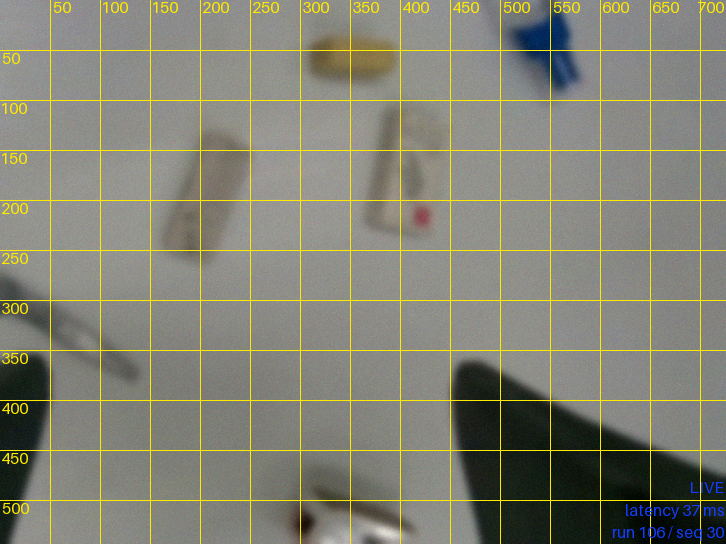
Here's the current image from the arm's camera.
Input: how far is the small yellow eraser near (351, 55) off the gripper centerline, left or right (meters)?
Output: 0.038 m right.
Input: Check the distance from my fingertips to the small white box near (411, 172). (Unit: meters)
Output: About 0.192 m.
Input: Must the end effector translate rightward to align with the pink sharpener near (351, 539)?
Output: Yes.
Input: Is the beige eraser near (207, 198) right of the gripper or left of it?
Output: Left.
